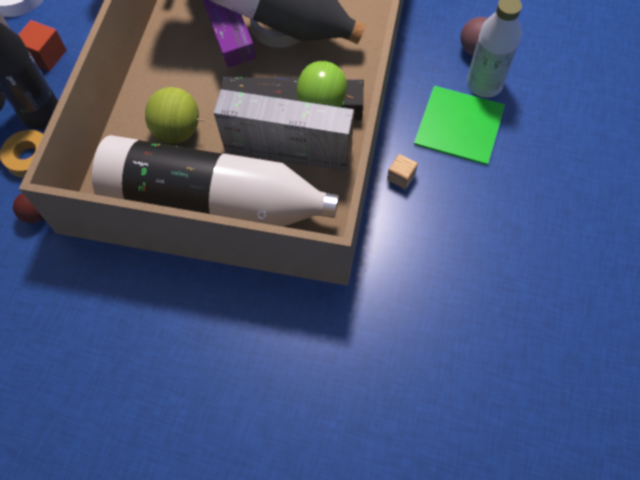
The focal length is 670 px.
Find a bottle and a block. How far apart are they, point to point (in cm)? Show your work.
Bottle: at (495, 50), depth ≈ 89.8 cm
Block: at (402, 171), depth ≈ 89.9 cm
Offset in the image plane ≈ 20.6 cm
Depth offset = 89.9 - 89.8 = 0.1 cm
Distance = √(offset in the image plane² + depth offset²) = √(20.6² + 0.1²) = 20.6 cm
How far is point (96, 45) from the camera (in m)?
0.900
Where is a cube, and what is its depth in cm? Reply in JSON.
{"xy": [43, 44], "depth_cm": 98.4}
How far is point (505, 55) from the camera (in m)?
0.906
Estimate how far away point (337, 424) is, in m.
0.784
